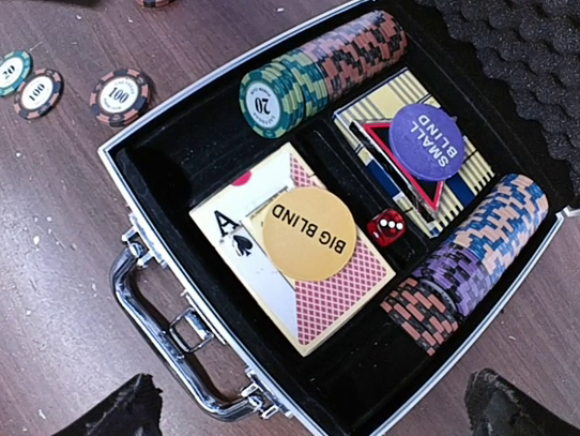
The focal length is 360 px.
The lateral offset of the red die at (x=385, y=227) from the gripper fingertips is four centimetres right.
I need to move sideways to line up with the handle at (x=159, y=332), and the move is eight centimetres left.
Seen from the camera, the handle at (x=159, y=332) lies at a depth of seventeen centimetres.
